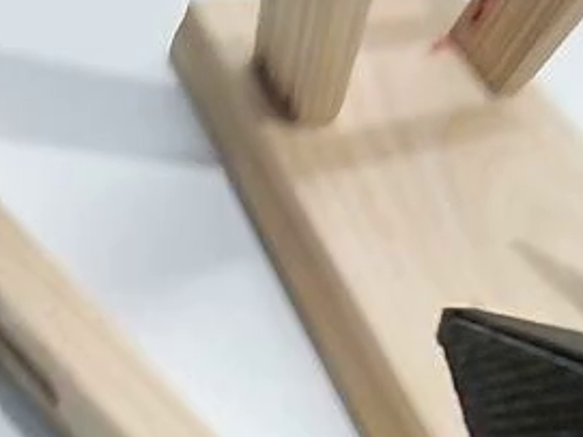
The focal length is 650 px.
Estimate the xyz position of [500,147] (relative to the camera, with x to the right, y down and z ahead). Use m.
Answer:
(0.080, -0.026, 0.281)

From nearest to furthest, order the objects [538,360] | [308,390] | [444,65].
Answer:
[538,360] < [308,390] < [444,65]

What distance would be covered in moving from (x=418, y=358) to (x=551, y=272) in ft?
0.239

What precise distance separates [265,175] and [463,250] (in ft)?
0.238

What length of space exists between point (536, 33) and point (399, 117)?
0.224 ft

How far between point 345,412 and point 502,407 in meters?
0.132

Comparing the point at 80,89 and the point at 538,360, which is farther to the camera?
the point at 80,89

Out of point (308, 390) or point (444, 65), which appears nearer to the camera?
point (308, 390)

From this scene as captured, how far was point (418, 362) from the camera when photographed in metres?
0.200

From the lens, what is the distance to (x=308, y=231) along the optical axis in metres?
0.223

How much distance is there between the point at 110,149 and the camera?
0.790 feet

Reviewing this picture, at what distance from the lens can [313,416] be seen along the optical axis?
0.672ft

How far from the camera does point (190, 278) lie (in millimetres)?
220

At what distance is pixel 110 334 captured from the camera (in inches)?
6.15

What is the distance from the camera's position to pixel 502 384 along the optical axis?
3.31 inches

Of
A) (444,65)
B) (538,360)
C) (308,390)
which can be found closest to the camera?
(538,360)

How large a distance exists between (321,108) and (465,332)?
162 millimetres

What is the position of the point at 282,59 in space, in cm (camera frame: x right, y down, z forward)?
(-0.4, -5.5, 24.3)

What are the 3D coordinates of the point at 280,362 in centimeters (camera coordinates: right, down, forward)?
(-0.3, 4.7, 21.3)

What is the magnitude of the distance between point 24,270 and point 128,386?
0.041m

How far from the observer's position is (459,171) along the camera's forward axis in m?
0.262

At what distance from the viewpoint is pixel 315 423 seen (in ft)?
0.667
